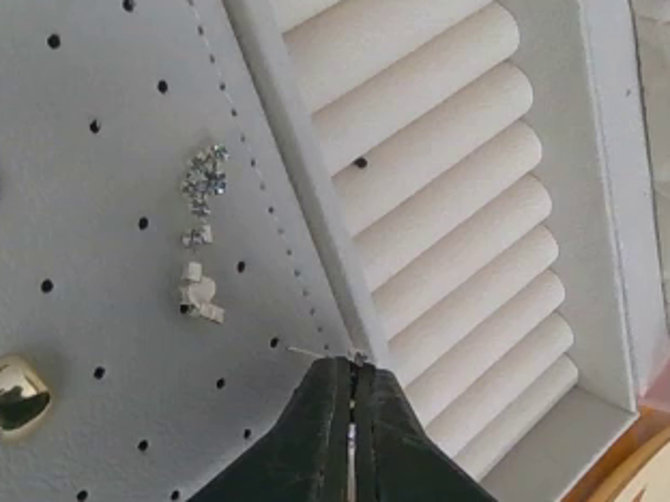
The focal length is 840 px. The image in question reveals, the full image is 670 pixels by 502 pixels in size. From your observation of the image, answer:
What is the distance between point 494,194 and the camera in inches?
7.14

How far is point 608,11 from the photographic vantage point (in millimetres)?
172

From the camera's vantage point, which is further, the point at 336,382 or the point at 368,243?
the point at 368,243

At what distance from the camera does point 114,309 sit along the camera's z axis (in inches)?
4.89

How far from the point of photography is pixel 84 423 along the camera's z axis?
0.125 meters

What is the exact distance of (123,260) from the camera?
0.123 m

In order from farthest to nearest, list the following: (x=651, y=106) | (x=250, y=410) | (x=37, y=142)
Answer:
1. (x=651, y=106)
2. (x=250, y=410)
3. (x=37, y=142)

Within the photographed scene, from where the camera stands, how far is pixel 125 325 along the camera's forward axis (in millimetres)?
126

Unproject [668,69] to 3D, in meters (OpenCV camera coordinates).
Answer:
(0.071, -0.039, 0.177)

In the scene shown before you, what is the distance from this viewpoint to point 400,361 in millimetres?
177

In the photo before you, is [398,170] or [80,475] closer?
[80,475]

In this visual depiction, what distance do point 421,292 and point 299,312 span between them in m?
0.036

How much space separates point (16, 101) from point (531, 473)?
15.1 cm

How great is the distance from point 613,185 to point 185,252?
10.4cm

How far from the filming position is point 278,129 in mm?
136

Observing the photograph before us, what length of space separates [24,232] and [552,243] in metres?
0.126

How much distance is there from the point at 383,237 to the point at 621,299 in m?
0.069

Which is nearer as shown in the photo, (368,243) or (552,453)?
(368,243)

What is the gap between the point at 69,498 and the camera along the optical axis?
0.416 feet

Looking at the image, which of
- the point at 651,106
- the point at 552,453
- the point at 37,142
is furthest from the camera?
the point at 552,453

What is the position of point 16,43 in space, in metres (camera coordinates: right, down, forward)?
(-0.039, -0.026, 0.106)

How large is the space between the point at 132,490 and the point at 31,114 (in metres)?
0.061

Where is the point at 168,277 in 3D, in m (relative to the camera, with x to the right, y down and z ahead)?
(-0.025, 0.004, 0.129)
